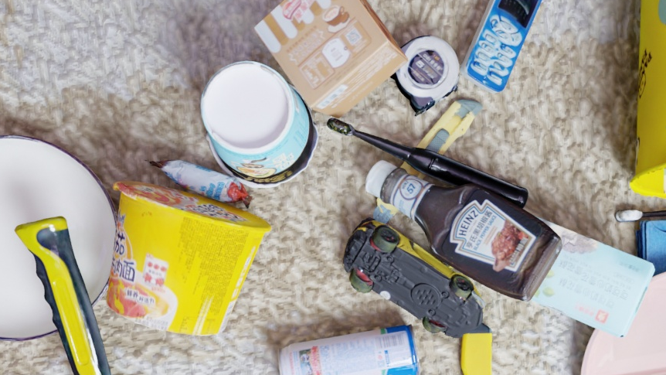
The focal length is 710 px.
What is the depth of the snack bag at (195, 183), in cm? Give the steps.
Edges: (149, 161), (251, 199)
Actual size ~ 10.6 cm
Size in pixels = sqrt((251 - 149)**2 + (199 - 161)**2) = 109 px
Distance = focal length * actual size / size in pixels = 710 * 10.6 / 109 = 69.0 cm
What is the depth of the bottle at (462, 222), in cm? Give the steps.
Edges: (369, 170), (547, 272)
Actual size ~ 19.4 cm
Size in pixels = sqrt((547 - 369)**2 + (272 - 170)**2) = 205 px
Distance = focal length * actual size / size in pixels = 710 * 19.4 / 205 = 67.2 cm
